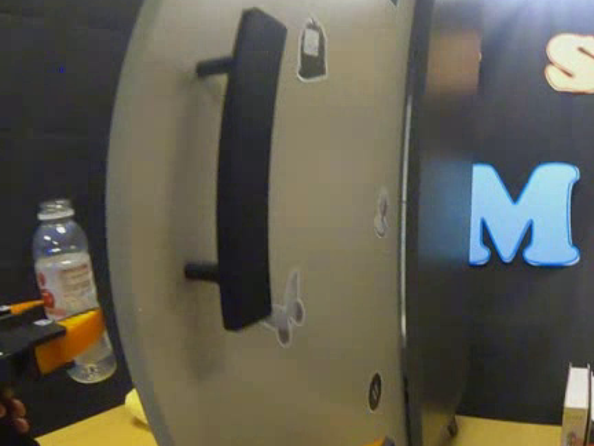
**Ranking the spot at pixel (x=371, y=332) and the spot at pixel (x=510, y=190) by distance from the camera, which comes out farther?**
spot at pixel (x=510, y=190)

**Along the viewing direction, how far away is the spot at pixel (x=406, y=300), in cm? Just the number.**
46.6

**Which is farther from the spot the photo was taken from, the spot at pixel (x=558, y=293) or the spot at pixel (x=516, y=65)?**
spot at pixel (x=516, y=65)

**Any idea how far the spot at pixel (x=558, y=293) is from the spot at pixel (x=371, y=332), in cm? Just the number.**
70.2

**Say how far the spot at pixel (x=406, y=300) is from the spot at pixel (x=510, y=190). (in cm) Just the number.**
69.0

**the spot at pixel (x=480, y=376) further than 40 cm from cam**
yep

